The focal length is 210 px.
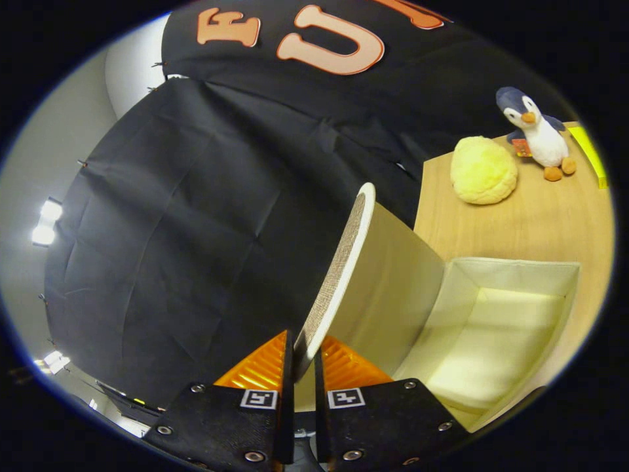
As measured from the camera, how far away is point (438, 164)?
0.566 meters

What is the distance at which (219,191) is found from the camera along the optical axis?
74.2 cm

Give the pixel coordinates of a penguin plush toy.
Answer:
[537, 134]

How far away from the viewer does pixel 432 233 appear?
0.497 meters

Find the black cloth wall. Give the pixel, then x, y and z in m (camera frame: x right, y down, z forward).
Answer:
[189, 217], at (-0.456, -0.083, 0.695)

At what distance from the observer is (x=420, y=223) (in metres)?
0.551

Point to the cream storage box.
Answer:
[537, 269]

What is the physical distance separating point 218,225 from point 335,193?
48.8 centimetres

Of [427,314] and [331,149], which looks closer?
[427,314]

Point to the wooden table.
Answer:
(537, 217)

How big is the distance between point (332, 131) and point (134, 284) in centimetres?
105.3

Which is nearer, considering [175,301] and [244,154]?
[175,301]

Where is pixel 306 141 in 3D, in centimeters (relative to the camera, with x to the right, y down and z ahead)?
(-2.9, -44.8, 81.7)

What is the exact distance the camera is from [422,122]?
616mm

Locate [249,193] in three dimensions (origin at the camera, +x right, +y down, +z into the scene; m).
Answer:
(-0.242, -0.188, 0.774)

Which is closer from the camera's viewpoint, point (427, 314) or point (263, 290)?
point (427, 314)

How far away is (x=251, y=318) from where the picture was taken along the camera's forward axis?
717 mm

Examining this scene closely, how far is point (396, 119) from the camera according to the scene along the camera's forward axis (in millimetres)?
675

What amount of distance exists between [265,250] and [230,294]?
8.85 inches

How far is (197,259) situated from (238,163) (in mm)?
449

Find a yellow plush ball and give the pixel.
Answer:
[483,169]

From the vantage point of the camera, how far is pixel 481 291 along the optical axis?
27.7 cm
